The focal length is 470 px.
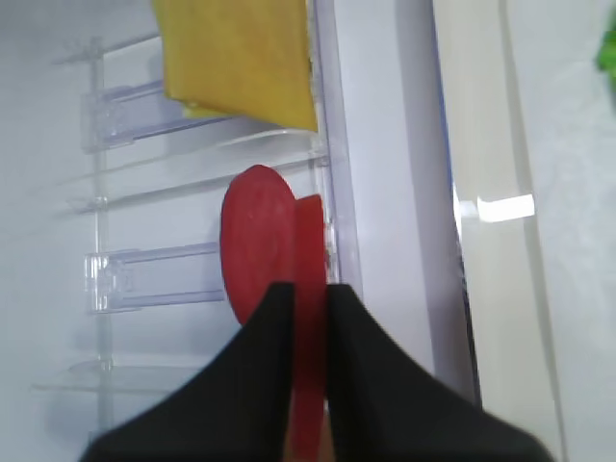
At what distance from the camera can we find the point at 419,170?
0.242 metres

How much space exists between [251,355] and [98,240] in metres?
0.270

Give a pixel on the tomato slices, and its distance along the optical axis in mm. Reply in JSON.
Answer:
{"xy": [309, 319], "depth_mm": 110}

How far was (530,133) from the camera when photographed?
0.221 metres

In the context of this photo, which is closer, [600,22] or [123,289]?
[600,22]

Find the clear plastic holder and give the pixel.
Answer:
[144, 279]

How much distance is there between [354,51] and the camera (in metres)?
0.260

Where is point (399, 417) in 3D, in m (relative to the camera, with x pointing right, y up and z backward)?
(0.012, -0.027, -0.062)

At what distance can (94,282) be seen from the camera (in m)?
0.316

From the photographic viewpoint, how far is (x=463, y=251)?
0.748 feet

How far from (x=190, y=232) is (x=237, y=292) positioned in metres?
0.114

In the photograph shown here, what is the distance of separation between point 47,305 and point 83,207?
7.3cm

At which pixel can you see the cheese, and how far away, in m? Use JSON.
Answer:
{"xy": [237, 57], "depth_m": 0.214}

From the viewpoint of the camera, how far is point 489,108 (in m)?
0.229

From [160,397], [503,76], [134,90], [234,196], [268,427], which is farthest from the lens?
[134,90]

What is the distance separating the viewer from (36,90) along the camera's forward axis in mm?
354

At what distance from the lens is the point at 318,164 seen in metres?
0.263

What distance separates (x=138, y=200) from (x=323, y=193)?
0.130m

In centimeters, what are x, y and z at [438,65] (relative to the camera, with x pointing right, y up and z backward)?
(6.6, 7.3, -24.2)

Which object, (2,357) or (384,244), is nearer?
(384,244)
